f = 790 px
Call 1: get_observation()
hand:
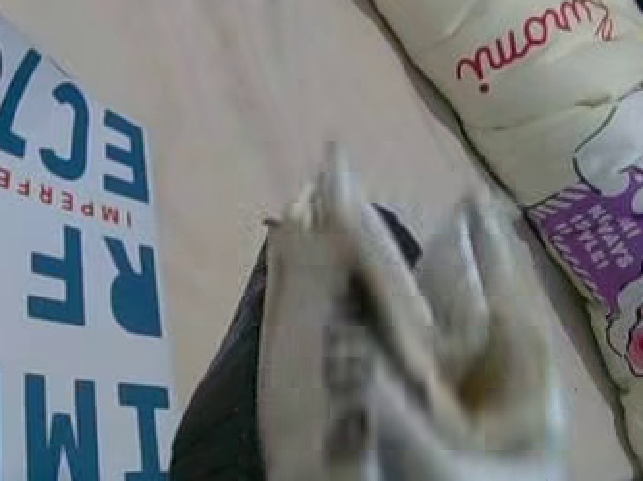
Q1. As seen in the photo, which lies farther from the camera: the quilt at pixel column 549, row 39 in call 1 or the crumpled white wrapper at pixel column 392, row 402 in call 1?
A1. the quilt

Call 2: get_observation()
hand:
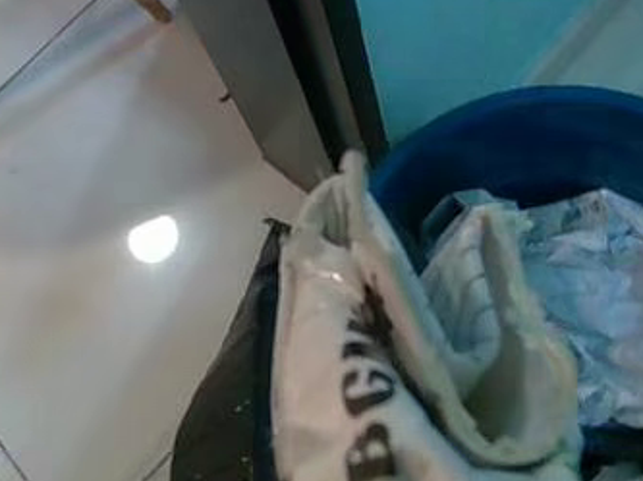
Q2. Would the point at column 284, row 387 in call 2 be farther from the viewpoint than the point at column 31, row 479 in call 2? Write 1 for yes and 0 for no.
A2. 0

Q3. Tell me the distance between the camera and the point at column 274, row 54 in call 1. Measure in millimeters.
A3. 477 mm

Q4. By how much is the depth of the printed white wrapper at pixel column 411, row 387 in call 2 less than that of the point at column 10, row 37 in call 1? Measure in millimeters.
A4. 204 mm

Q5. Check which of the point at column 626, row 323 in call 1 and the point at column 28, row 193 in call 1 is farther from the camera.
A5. the point at column 626, row 323 in call 1

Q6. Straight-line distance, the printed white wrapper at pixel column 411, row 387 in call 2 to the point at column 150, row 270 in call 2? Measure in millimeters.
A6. 814 mm

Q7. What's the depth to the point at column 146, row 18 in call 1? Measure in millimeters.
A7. 401 mm

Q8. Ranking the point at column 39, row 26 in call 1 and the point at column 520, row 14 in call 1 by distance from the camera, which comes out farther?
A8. the point at column 520, row 14 in call 1

